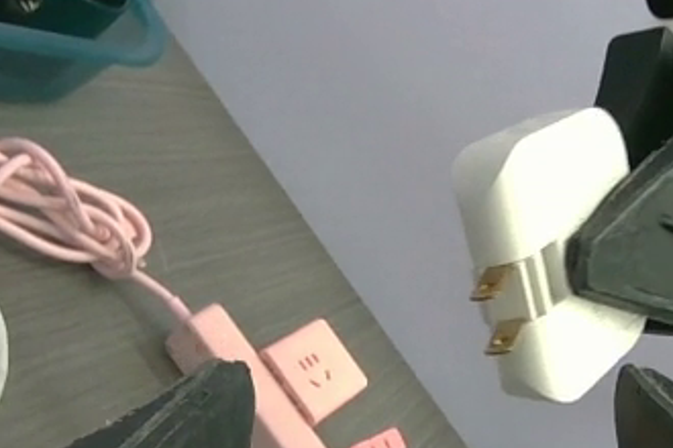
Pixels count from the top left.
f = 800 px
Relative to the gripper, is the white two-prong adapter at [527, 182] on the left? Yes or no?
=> No
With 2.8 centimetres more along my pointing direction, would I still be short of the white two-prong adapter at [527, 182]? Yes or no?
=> Yes
